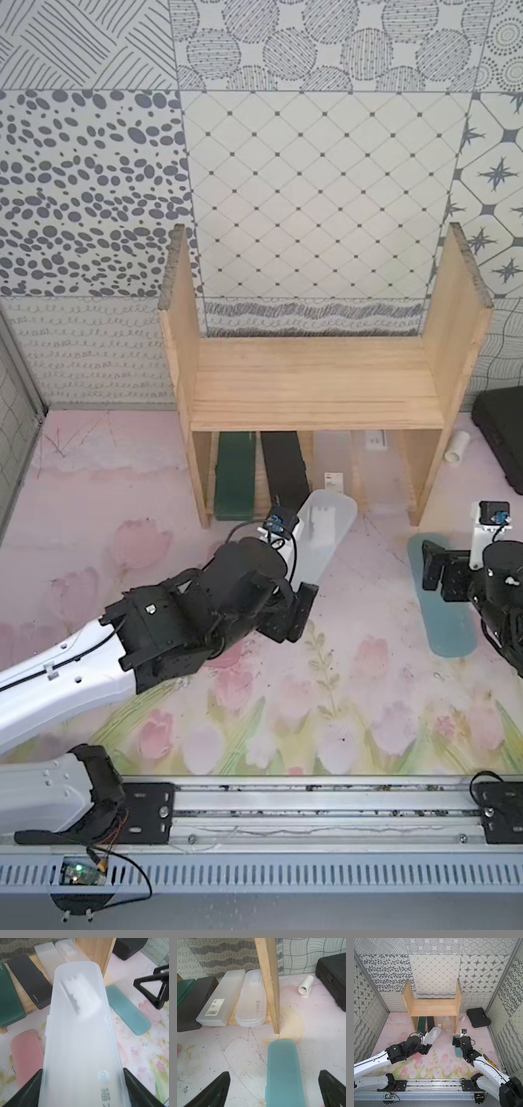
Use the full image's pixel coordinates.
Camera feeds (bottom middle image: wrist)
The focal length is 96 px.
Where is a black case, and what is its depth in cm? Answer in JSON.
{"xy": [194, 1004], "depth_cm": 26.6}
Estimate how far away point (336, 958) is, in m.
0.36
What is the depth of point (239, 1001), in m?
0.26
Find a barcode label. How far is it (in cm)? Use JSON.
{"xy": [220, 1000], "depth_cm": 26.3}
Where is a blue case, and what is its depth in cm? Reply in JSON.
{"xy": [283, 1071], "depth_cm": 21.4}
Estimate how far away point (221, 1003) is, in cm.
25.3
